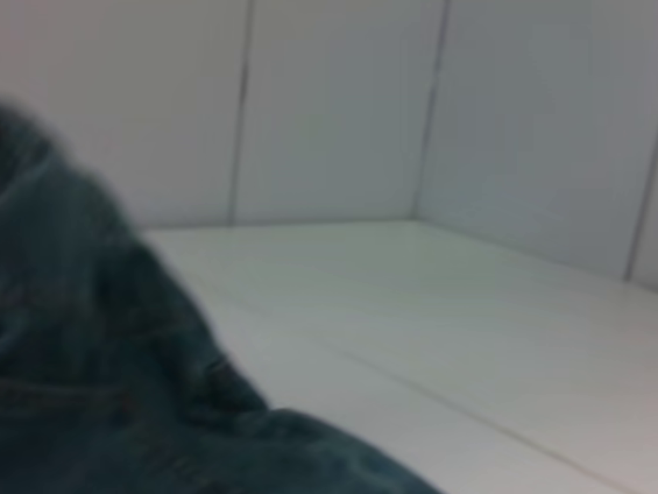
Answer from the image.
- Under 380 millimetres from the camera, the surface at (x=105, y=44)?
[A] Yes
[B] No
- [B] No
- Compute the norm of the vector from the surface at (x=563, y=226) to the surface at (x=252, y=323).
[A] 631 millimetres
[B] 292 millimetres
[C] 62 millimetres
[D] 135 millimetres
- [A] 631 millimetres
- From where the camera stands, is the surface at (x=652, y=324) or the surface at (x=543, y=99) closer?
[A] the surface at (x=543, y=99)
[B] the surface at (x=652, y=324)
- [B] the surface at (x=652, y=324)
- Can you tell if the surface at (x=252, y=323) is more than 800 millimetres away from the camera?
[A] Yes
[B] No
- [B] No
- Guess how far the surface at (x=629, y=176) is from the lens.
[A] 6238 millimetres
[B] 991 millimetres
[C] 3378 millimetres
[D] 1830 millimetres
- [B] 991 millimetres
